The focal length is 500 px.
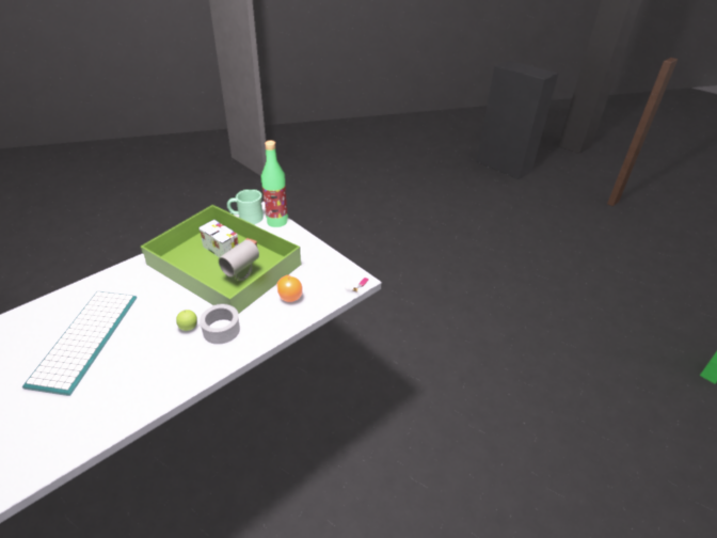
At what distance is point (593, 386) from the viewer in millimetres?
2028

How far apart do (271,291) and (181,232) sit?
0.408 m

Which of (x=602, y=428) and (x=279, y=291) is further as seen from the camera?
(x=602, y=428)

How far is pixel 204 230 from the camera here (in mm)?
1586

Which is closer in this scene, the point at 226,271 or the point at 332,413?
the point at 226,271

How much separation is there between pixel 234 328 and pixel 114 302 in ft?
1.282

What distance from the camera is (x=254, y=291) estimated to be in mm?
1431

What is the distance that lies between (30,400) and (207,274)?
0.580 metres

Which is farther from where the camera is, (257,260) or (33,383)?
(257,260)

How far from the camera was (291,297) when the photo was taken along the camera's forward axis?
1420mm

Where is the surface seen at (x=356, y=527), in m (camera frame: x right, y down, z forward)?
(-0.010, 0.801, 1.563)

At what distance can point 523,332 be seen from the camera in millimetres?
2241

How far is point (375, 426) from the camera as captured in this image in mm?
1844

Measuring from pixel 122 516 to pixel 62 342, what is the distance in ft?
2.130

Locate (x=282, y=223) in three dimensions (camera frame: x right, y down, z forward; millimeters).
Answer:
(-272, -159, 1743)

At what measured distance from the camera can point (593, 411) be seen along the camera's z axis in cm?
193.9

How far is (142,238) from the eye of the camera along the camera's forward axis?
2694mm
